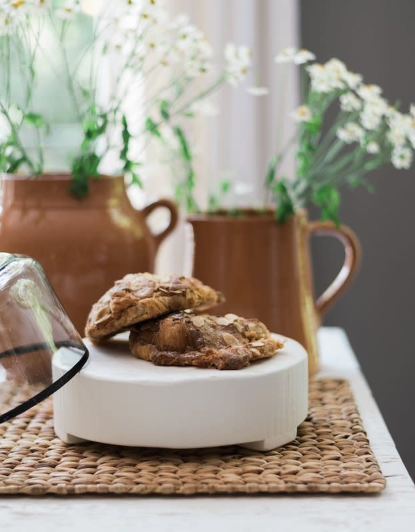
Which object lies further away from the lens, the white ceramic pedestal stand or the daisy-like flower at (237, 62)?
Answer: the daisy-like flower
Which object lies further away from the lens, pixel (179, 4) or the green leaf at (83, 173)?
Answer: pixel (179, 4)
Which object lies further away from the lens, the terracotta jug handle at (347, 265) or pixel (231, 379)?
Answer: the terracotta jug handle at (347, 265)
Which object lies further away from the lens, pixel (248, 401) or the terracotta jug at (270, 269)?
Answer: the terracotta jug at (270, 269)
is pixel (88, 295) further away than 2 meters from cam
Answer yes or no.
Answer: no
